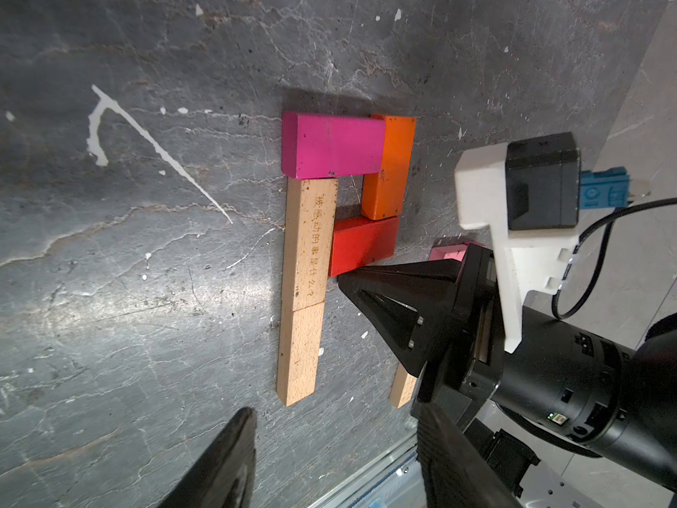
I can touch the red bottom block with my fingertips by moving 1.7 centimeters right, 0.2 centimeters up and 12.1 centimeters forward.
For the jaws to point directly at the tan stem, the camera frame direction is up.
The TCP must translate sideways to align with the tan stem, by 1.8 centimeters left.
